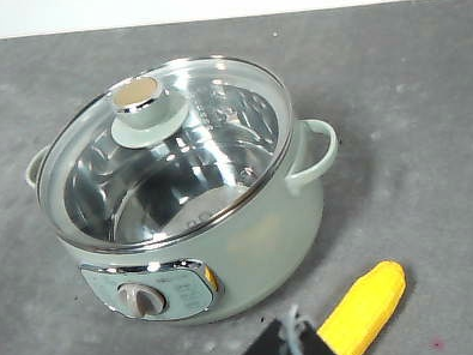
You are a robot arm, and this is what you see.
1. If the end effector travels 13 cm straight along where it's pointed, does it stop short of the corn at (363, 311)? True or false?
True.
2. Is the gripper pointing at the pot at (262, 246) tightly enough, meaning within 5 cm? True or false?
False.
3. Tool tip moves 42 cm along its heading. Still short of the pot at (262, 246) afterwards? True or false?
False.
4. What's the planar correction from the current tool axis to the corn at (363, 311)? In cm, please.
Move the gripper 5.7 cm right and 15.3 cm down.
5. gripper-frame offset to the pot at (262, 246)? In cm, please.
In the end effector's frame, the offset from the fingertips to the pot at (262, 246) is 2.6 cm left, 10.6 cm down and 29.8 cm forward.
